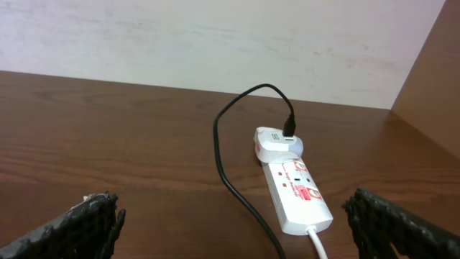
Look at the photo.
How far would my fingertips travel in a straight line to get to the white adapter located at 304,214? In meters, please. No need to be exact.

0.21 m from the fingertips.

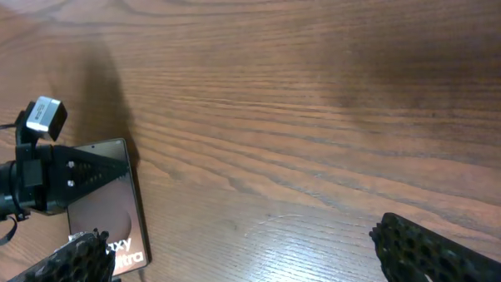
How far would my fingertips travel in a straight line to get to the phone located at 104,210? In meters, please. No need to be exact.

0.28 m from the fingertips.

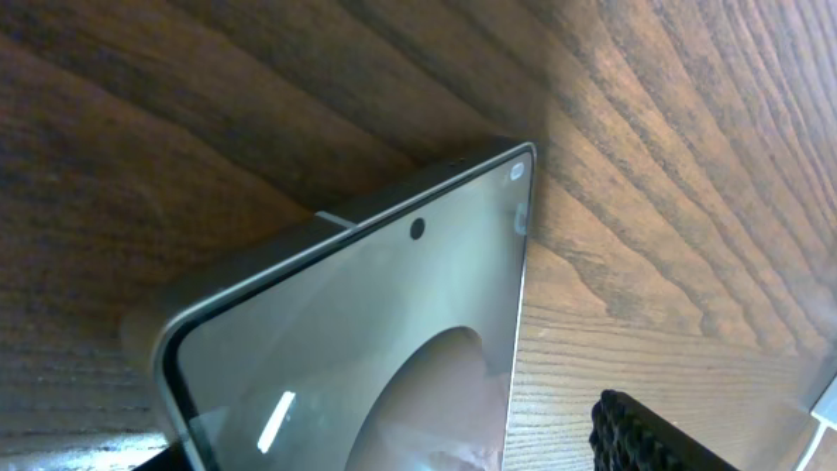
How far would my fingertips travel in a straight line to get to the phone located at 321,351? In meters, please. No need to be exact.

0.03 m from the fingertips.

